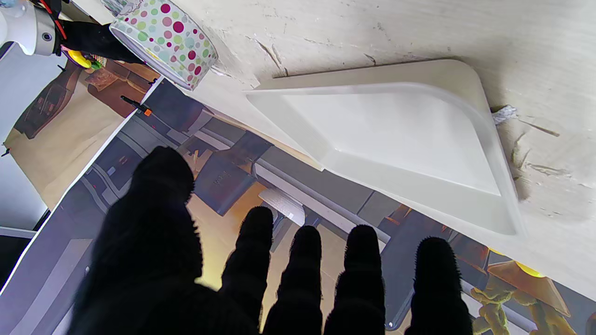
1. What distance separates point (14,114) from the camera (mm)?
2656
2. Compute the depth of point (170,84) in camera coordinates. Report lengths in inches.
42.4
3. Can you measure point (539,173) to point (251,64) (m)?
0.344
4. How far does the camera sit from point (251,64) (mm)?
368
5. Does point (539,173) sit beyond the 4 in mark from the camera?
yes
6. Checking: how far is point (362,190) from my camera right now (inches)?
22.8
